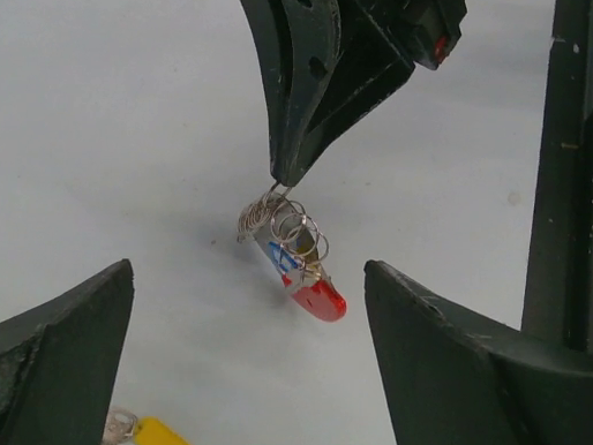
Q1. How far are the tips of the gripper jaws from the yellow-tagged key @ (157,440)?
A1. roughly 23.1cm

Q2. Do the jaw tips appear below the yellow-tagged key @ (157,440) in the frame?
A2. no

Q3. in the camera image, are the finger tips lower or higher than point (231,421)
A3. higher

